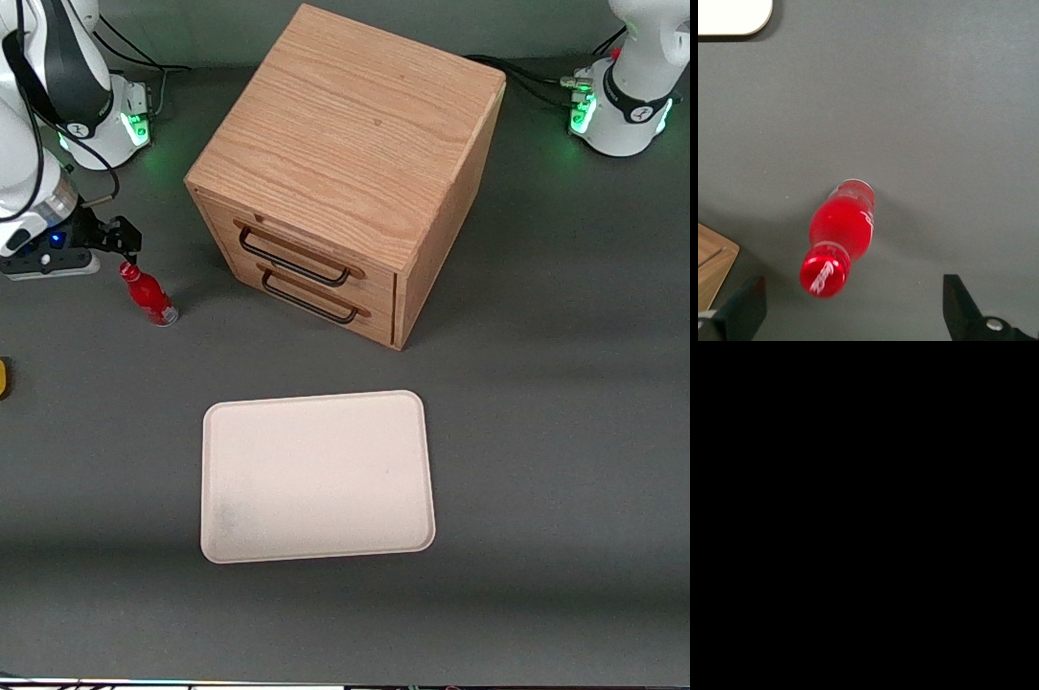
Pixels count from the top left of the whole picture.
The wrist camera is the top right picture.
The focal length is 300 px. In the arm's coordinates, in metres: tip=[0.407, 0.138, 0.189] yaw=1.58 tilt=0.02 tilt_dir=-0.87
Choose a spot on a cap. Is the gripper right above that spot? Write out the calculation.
Cap: at (824, 274)
Where the gripper would land: (858, 236)
Gap right in the image ≈ -0.016 m
Gap up in the image ≈ -0.005 m
Image right, in the arm's axes = (cos(yaw), sin(yaw)) = (cos(1.58), sin(1.58)) = (-0.009, 1.000)
Image up, in the arm's axes = (-sin(yaw), cos(yaw)) = (-1.000, -0.009)
Move = gap right × image right + gap up × image up = -0.016 × (-0.009, 1.000) + (-0.005) × (-1.000, -0.009) = (0.005, -0.016) m
Target = tip + move = (0.407, 0.138) + (0.005, -0.016) = (0.412, 0.122) m
Length of the move = √(0.005² + (-0.016)²) = 0.017 m
Lined up (within 0.02 m)? 0.017 < 0.02, so yes
